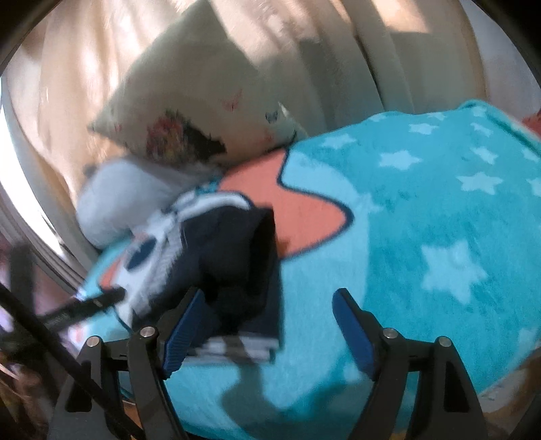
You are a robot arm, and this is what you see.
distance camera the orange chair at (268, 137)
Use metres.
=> I'd need a view that shows the orange chair, and this one doesn't.
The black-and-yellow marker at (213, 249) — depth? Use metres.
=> The camera can't see the black-and-yellow marker from here.
Depth reading at the blanket at (440, 244)? Use metres.
=> 0.123 m.
